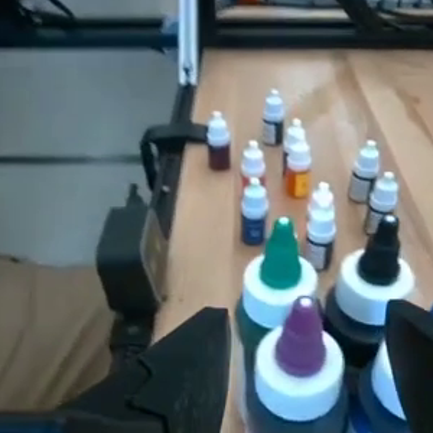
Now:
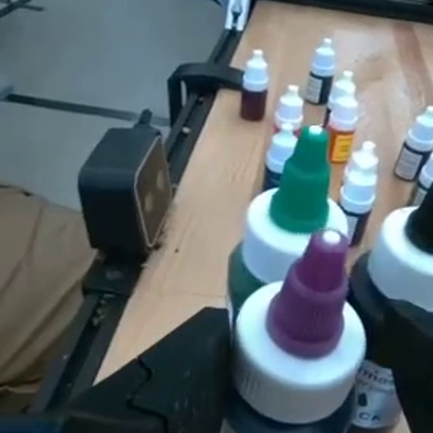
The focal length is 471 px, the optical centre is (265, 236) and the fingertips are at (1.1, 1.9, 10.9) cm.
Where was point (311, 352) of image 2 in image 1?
[305, 373]
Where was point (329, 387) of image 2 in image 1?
[324, 391]
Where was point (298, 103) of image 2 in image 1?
[258, 155]
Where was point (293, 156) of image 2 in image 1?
[271, 238]
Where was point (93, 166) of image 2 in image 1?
[104, 246]
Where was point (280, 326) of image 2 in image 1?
[282, 359]
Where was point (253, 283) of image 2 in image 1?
[257, 329]
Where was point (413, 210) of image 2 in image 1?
[360, 254]
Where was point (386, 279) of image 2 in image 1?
[350, 306]
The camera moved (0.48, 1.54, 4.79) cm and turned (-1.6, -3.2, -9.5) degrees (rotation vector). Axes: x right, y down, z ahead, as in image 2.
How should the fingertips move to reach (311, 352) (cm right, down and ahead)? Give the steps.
In image 1: (305, 373)
Lens distortion: small, but the shift is too small to rely on once the turn is undone
Depth ≈ 9.1 cm
Right of the camera = (x − centre x) × depth / focal length = (311 − 265) × 9.1 / 471 = 0.9 cm
Down from the camera = (y − centre y) × depth / focal length = (352 − 236) × 9.1 / 471 = 2.2 cm
Offset = (right, down, depth) − fingertips = (0.9, 2.2, 9.1) − (1.1, 1.9, 10.9) = (-0.2, 0.3, -1.8) cm
If I closed now, would that point be between the fingertips? yes
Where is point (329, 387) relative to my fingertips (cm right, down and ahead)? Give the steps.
In image 1: (324, 391)
Lens distortion: small
Corrected for the turn = (324, 391) rotated by (1.6, 3.2, 9.5) degrees = (325, 387)
Parallax in x = 325 − 329 = -4 px, too small to triangulate
Depth ≈ 9.1 cm
Right of the camera = (x − centre x) × depth / focal length = (329 − 265) × 9.1 / 471 = 1.2 cm
Down from the camera = (y − centre y) × depth / focal length = (387 − 236) × 9.1 / 471 = 2.9 cm
Offset = (right, down, depth) − fingertips = (1.2, 2.9, 9.1) − (1.1, 1.9, 10.9) = (0.1, 1.0, -1.8) cm
If I closed now, would that point be between the fingertips? yes
